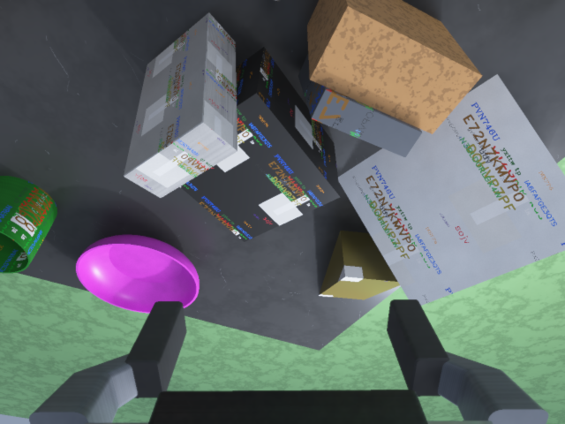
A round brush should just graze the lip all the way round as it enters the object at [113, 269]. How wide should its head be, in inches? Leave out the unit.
5.0
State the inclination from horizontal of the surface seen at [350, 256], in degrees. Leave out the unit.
90
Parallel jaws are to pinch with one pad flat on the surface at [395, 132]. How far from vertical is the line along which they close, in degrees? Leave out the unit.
11
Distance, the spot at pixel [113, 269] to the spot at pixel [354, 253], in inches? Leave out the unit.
11.1
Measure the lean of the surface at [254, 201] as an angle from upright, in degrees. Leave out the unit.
90
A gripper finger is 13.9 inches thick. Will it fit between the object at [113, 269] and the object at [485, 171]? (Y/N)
N
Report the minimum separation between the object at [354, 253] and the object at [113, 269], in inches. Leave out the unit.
5.7
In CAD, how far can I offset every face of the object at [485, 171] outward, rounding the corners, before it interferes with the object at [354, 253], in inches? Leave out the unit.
0.2
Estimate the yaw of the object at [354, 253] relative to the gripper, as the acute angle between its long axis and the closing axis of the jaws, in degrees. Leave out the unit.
83
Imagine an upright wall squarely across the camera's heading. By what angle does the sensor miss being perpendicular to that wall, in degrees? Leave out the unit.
45
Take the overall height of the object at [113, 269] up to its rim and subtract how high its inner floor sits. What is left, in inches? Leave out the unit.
1.1
